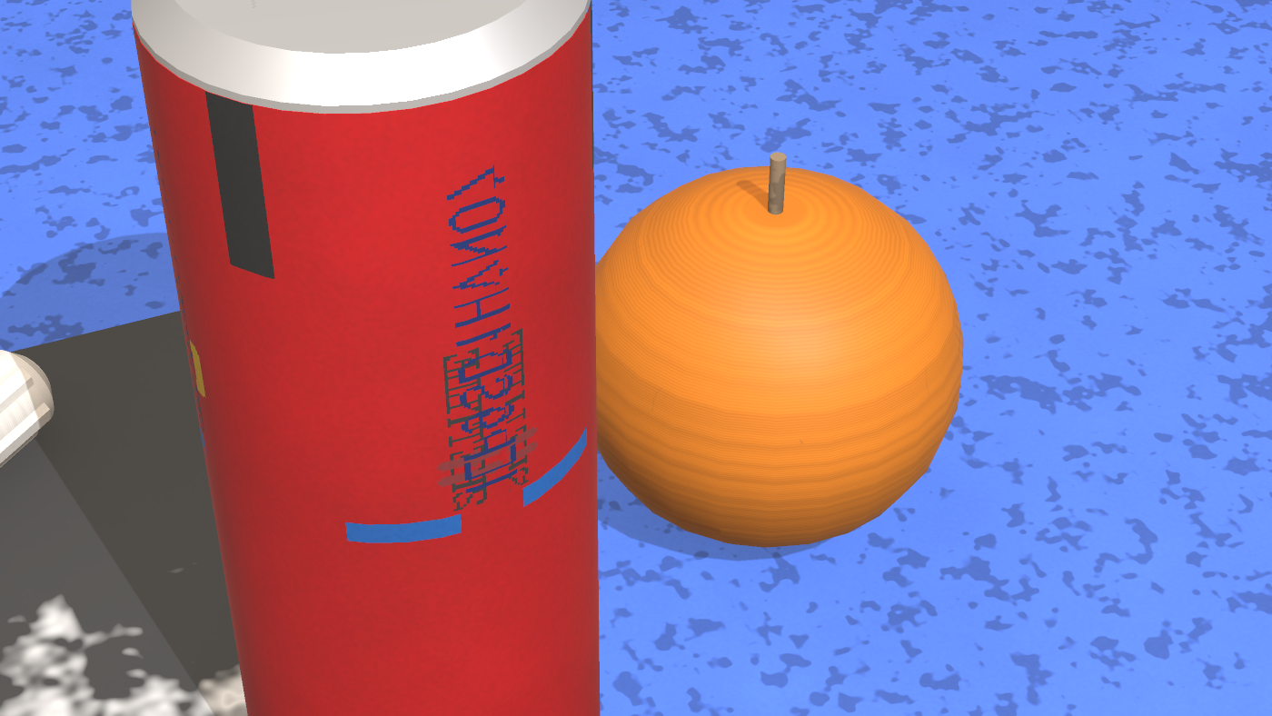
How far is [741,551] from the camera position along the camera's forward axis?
365mm

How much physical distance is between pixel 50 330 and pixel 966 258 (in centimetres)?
18.0

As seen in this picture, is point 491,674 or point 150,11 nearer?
point 150,11

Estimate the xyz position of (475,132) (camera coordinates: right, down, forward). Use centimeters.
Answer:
(-1.8, -2.5, 23.4)

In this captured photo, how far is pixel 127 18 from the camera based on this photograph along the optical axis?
1.646 ft

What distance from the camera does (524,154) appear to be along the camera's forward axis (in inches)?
9.47

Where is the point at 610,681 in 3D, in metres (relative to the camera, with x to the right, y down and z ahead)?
(-0.004, 0.052, 0.341)

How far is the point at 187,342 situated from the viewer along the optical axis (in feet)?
0.88

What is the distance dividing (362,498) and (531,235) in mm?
41

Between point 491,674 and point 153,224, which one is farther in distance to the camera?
point 153,224

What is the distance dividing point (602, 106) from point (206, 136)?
0.796ft

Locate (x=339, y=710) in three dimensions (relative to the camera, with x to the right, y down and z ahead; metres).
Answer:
(-0.040, 0.048, 0.290)

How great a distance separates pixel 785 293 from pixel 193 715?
0.11 metres

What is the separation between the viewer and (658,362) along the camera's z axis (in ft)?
1.09

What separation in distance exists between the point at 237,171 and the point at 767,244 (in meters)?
0.12

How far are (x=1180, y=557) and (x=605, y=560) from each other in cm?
9.8

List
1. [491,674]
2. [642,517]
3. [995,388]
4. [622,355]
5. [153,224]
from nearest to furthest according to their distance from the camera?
[491,674], [622,355], [642,517], [995,388], [153,224]

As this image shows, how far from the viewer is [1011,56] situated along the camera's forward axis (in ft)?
1.61

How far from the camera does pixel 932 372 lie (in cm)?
33.7

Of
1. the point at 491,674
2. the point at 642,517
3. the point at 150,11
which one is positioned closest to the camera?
the point at 150,11

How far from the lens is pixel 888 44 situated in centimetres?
49.4

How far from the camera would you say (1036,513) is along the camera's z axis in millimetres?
372

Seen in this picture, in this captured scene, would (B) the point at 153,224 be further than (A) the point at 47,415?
Yes
